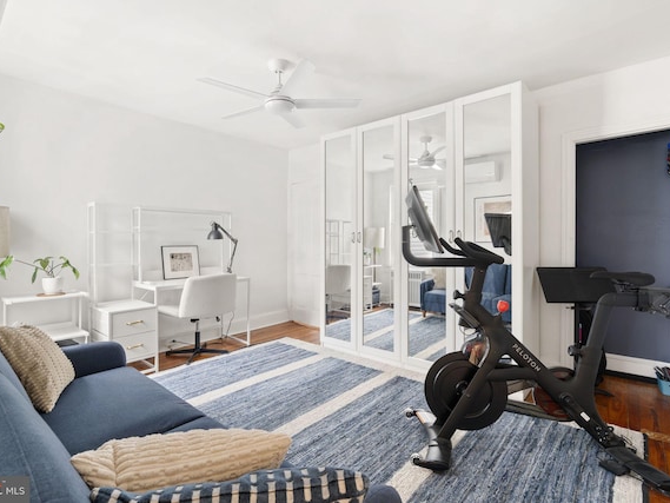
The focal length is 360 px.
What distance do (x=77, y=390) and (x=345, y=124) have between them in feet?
11.7

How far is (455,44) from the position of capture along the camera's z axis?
8.22ft

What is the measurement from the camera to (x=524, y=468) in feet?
6.39

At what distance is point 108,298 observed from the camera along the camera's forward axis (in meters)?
3.58

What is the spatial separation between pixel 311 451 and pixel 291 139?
3.81 metres

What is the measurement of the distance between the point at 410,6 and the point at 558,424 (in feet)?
9.08

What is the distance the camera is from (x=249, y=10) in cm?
212

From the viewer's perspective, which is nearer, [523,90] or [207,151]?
[523,90]

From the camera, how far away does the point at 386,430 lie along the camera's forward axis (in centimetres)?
231

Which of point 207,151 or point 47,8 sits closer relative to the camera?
point 47,8

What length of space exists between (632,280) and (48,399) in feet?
9.93

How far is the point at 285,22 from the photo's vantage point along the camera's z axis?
2246mm

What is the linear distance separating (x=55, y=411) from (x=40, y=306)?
85.7 inches

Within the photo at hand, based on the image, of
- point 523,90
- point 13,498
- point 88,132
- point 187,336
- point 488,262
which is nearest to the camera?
point 13,498

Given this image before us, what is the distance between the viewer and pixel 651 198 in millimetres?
3176

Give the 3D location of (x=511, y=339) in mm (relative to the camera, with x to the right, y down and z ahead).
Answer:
(1004, 504, 2097)

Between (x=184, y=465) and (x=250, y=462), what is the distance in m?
0.14

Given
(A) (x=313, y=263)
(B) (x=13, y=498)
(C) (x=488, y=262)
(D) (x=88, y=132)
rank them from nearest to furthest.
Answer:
(B) (x=13, y=498)
(C) (x=488, y=262)
(D) (x=88, y=132)
(A) (x=313, y=263)

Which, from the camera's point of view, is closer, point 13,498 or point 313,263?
point 13,498

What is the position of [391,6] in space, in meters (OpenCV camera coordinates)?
(0.32, -1.42, 2.11)

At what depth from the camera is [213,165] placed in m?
4.42

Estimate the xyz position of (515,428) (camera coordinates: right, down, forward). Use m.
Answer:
(1.15, 1.13, 2.35)

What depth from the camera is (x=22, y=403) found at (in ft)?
2.64
